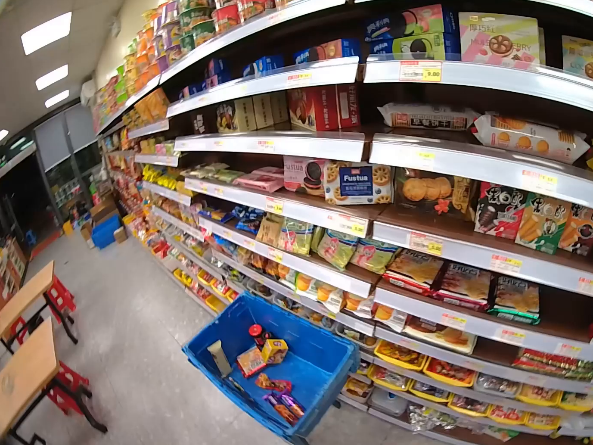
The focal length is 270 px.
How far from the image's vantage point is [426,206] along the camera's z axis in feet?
1.76

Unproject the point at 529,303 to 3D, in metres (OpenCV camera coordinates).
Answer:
(0.529, 0.192, 0.411)

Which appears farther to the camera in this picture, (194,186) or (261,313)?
(261,313)

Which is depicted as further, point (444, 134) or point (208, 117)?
point (208, 117)

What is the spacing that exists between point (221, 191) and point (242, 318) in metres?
0.59

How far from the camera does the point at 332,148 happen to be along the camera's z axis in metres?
0.60

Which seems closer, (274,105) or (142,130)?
(274,105)

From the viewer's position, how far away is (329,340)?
2.910 feet

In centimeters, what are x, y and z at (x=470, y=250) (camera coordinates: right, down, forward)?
(32.6, 5.3, 42.0)

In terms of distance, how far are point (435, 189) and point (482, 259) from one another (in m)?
0.18

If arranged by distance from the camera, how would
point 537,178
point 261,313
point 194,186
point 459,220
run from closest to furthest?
point 537,178 < point 459,220 < point 194,186 < point 261,313

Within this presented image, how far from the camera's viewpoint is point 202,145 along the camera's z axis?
0.88 metres

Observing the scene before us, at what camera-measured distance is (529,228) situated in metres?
0.35

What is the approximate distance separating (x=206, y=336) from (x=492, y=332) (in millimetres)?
1032

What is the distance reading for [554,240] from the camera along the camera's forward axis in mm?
315

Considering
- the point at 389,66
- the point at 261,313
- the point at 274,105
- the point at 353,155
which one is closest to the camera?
the point at 389,66

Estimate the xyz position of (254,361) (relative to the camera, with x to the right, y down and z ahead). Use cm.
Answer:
(-21.0, 62.8, 107.9)

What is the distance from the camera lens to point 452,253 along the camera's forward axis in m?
0.45

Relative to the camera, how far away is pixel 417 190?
532mm

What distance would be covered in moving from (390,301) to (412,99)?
54.7cm

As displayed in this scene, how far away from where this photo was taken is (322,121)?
1.933ft

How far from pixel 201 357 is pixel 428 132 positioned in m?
1.14

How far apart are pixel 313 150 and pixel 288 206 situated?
0.554 feet
